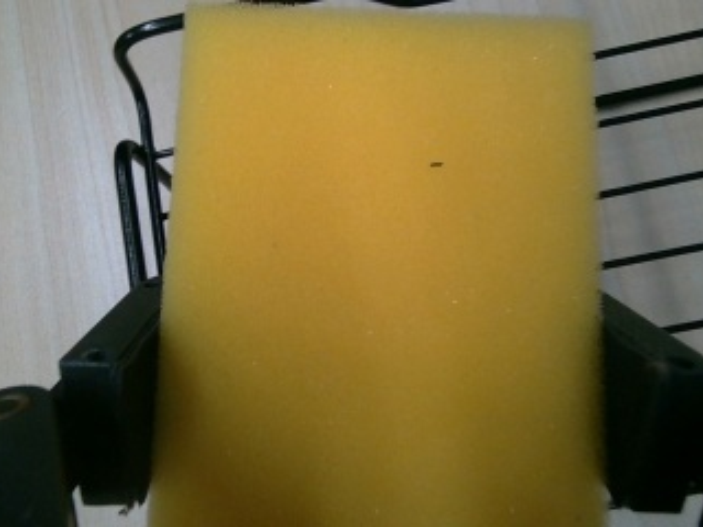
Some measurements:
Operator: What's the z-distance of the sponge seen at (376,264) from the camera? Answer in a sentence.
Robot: The distance between the lens and the sponge seen at (376,264) is 7.1 centimeters.
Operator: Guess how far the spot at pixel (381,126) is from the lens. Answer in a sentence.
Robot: Measured from the camera, the spot at pixel (381,126) is 7.2 centimeters away.
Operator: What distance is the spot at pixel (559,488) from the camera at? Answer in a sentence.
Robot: Measured from the camera, the spot at pixel (559,488) is 7.2 centimeters away.
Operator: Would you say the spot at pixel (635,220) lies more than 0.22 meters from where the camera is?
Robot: nope
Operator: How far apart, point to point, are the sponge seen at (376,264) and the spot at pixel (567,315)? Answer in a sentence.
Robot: The segment joining the sponge seen at (376,264) and the spot at pixel (567,315) has a length of 3.0 centimeters.
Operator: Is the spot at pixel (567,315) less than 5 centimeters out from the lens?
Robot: nope
